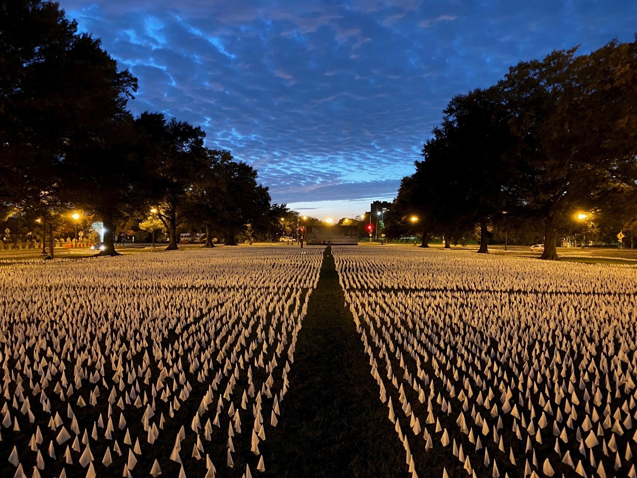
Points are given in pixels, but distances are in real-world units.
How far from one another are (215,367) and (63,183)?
1844cm

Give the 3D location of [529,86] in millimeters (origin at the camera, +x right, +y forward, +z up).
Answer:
(13830, 24031, 10033)

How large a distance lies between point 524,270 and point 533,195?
11.3 metres

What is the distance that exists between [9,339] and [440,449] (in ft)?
20.3

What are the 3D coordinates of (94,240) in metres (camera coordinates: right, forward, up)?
(-38.90, 63.47, -0.24)

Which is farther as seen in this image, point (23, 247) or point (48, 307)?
point (23, 247)

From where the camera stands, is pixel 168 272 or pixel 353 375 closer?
pixel 353 375

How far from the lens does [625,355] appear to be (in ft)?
15.6

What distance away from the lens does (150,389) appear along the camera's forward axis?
3947mm

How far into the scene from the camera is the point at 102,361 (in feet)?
14.8

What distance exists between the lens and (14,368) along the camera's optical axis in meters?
4.46

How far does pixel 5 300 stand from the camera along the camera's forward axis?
8531 mm

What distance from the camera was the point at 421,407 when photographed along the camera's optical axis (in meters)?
3.50

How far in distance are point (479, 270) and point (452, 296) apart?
7.81 metres

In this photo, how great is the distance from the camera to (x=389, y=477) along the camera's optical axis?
8.16ft

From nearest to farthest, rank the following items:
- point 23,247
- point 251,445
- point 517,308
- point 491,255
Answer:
point 251,445 → point 517,308 → point 491,255 → point 23,247

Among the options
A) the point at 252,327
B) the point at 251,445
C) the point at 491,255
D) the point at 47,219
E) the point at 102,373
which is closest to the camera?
the point at 251,445

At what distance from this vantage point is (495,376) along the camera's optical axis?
162 inches

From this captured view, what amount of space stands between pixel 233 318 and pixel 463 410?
4609 mm

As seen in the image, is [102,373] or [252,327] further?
[252,327]

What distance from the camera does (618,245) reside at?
234ft

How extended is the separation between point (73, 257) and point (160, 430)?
2838cm

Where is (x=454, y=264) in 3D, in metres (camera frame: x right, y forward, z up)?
(7.27, 19.53, -1.35)
